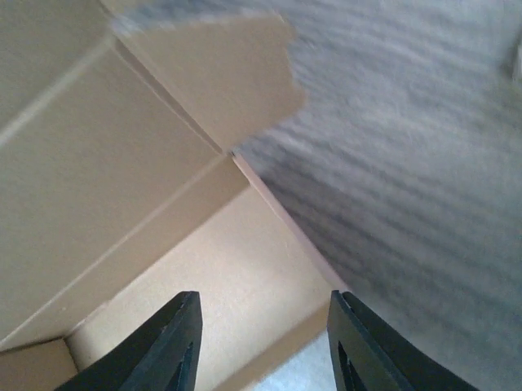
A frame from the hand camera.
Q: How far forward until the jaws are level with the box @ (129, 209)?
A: 6.4 cm.
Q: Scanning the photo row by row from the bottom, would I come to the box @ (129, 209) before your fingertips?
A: No.
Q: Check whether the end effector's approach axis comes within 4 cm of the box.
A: No.
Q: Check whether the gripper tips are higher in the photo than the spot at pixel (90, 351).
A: Yes.
